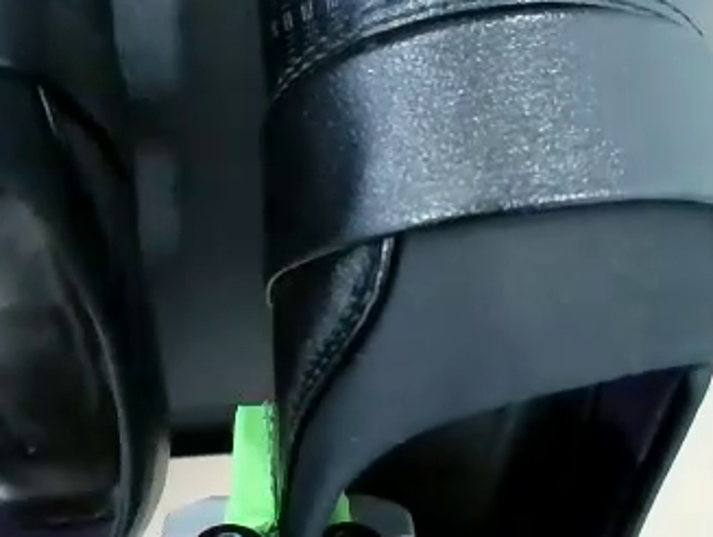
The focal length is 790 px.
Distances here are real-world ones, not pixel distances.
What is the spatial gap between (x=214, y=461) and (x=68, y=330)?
0.442 feet

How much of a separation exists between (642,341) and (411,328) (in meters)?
0.03

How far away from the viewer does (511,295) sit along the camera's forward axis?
0.09 metres

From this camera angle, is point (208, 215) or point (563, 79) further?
point (208, 215)

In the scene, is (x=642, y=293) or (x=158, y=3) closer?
(x=642, y=293)

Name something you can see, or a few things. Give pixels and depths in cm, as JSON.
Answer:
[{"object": "strapped black shoe", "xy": [493, 149], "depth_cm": 8.5}]

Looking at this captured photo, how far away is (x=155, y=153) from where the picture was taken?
214 millimetres

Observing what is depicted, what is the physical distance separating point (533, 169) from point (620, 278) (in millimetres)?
16

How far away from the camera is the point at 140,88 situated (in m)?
0.21

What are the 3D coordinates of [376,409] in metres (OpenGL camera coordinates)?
(0.002, -0.016, -0.091)

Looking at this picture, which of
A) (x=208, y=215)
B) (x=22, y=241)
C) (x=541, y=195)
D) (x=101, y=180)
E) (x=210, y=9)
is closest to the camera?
(x=541, y=195)

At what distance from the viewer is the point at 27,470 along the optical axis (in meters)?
0.19

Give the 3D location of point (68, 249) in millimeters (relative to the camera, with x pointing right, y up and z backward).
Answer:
(-49, 3, -129)

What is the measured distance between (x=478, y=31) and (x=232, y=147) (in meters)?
0.14

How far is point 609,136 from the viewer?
85 millimetres

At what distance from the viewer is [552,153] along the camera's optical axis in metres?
0.09

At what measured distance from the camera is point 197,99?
0.691ft

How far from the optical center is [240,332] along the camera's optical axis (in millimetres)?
236
